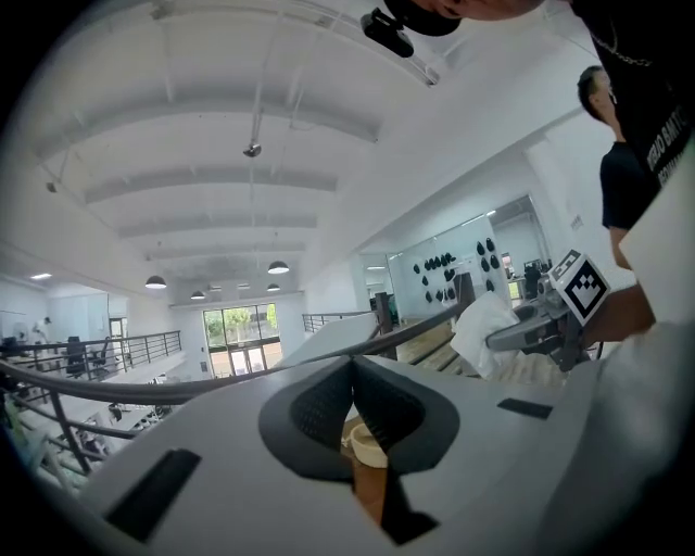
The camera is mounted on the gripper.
how far away is the spot at (358,142) from the camera in this shot
Give it in meters. Tell me briefly.
Roughly 2.09 meters.
For the spot at (237,369) and the spot at (445,304), which is farther from the camera? Answer in a sentence.
The spot at (237,369) lies farther out.
Now find how far the spot at (358,142) is from the spot at (445,304). Give it in meters. Answer in a sentence.
The distance is about 3.61 meters.
Could you figure out which of the spot at (418,179) and the spot at (250,275) is farther away? Tell me briefly.
Probably the spot at (250,275).
Is the spot at (272,153) less than 1 meter from the camera?
No
depth of the spot at (305,165)
Give it in meters. Answer in a sentence.
Its depth is about 2.62 meters.
I'd like to know the distance between the spot at (250,275) and the spot at (237,369). Give it in meters. Tell me briefly.
Around 4.04 meters, point to point.
